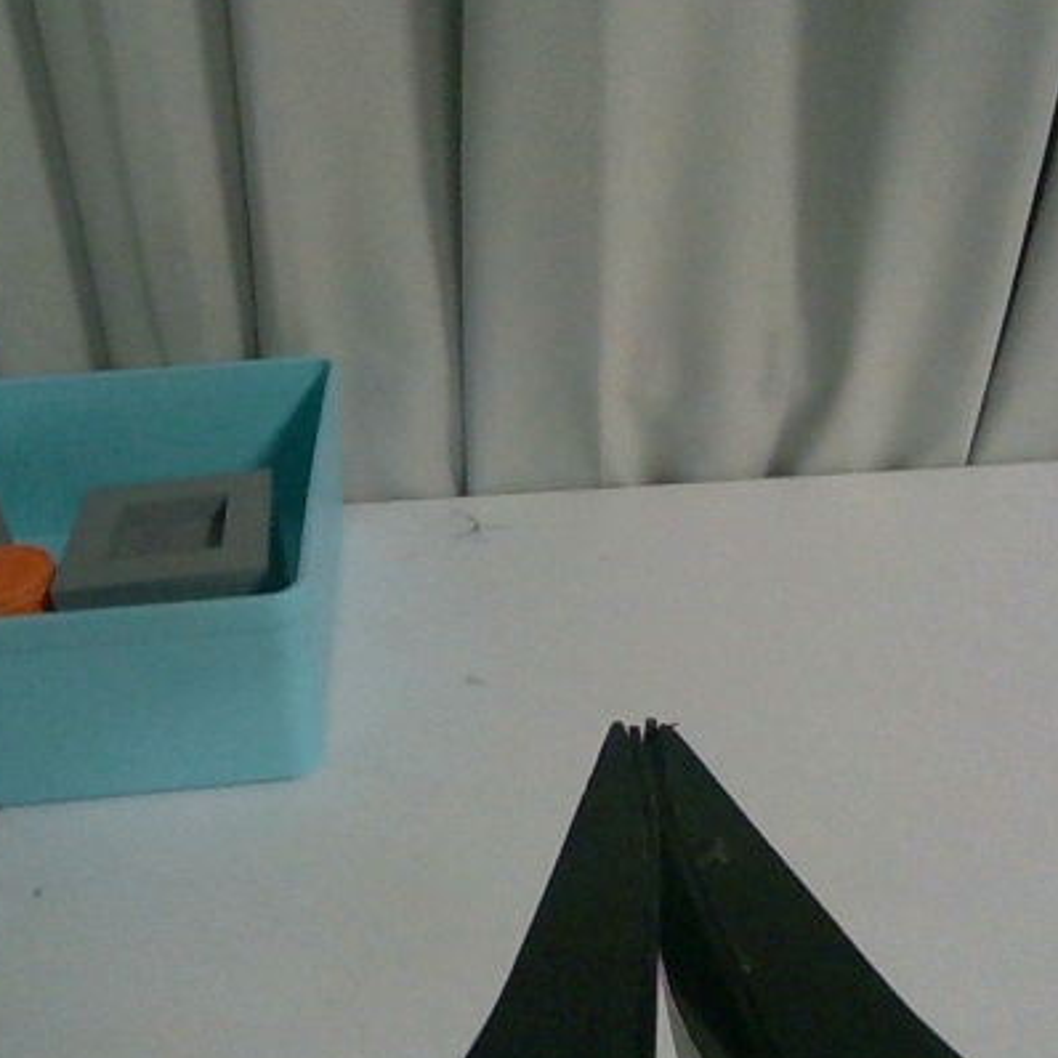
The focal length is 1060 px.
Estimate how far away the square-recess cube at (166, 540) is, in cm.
45.9
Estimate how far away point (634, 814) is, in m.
0.083
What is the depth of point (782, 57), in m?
0.535
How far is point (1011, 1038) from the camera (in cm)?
35.0
